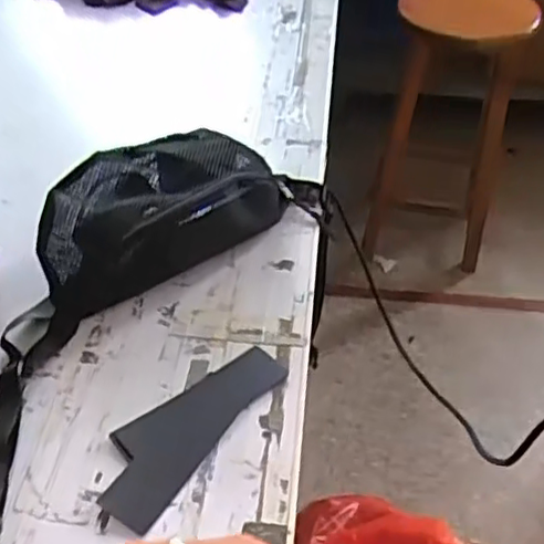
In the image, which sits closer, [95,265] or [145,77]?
[95,265]

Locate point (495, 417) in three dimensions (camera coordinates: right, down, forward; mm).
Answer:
(475, 309, 1530)

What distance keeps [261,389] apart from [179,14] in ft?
2.41

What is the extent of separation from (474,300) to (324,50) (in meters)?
0.93

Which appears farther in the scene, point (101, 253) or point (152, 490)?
point (101, 253)

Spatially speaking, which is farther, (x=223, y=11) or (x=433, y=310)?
(x=433, y=310)

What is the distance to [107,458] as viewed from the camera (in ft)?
1.80

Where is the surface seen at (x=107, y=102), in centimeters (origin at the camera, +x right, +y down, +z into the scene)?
(-30.2, -31.1, 132.2)

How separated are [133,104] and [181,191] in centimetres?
68.3

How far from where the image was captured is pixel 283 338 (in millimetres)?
652

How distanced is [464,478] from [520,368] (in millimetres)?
274

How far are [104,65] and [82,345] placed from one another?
0.73 meters

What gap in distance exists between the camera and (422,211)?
177.9cm

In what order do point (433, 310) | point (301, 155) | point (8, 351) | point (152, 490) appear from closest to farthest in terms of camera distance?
point (152, 490) < point (8, 351) < point (301, 155) < point (433, 310)

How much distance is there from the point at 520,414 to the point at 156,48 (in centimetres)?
104.1

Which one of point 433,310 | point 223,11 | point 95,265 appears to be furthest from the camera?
point 433,310

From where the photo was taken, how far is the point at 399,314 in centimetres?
171.1

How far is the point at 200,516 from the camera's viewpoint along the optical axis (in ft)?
1.71

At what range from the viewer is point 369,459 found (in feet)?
4.85

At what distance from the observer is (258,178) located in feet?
2.39

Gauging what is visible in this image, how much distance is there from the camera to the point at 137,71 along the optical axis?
1222 mm

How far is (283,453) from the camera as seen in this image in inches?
22.44

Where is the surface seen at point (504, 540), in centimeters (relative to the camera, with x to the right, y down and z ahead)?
(43.9, 50.6, 134.9)
